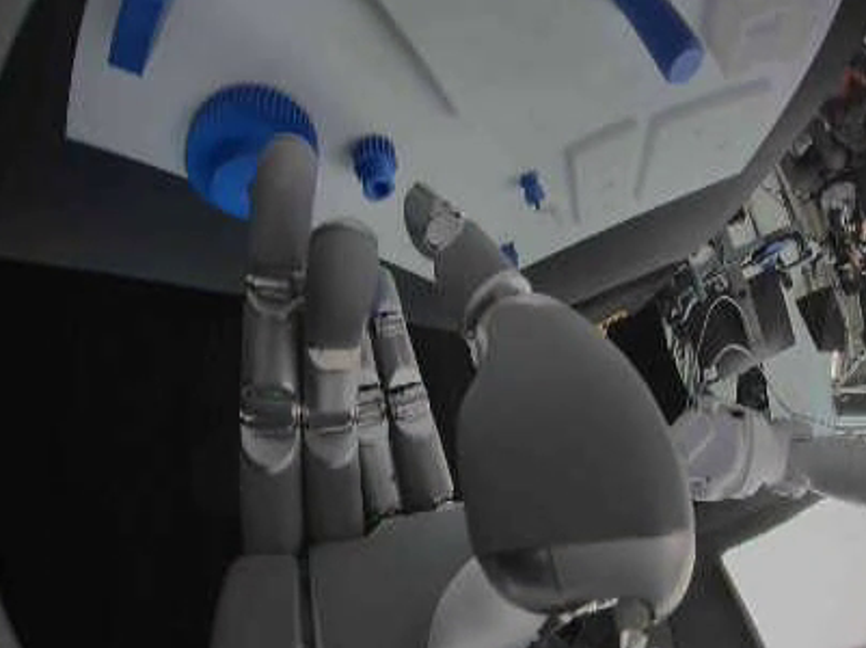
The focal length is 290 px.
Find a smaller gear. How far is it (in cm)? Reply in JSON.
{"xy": [376, 158], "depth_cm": 12.3}
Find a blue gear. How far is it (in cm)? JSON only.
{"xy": [247, 143], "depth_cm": 8.6}
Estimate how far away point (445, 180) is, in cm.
17.2
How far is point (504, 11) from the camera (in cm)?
7.9
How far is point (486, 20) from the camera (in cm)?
8.1
